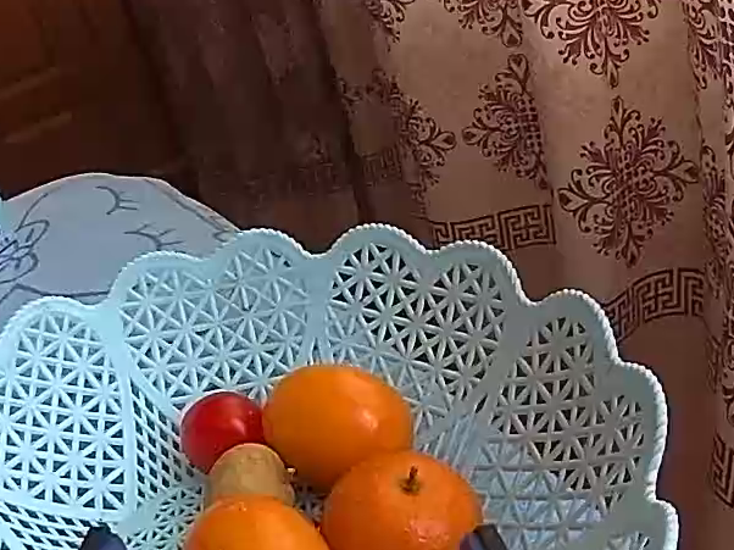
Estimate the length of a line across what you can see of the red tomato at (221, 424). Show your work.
True size ≈ 2.7 cm
Edges: (182, 446), (258, 404)
Size in the image = √((258 - 182)² + (446 - 404)²) = 87 px
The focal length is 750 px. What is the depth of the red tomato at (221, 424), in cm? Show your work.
Distance = focal length × true size / size in the image = 750 × 2.7 / 87 = 23.3 cm
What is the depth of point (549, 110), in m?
0.530
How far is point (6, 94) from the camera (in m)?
1.284
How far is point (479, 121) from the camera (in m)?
0.733
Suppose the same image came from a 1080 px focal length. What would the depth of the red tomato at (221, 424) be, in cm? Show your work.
Distance = focal length × true size / size in the image = 1080 × 2.7 / 87 = 33.5 cm
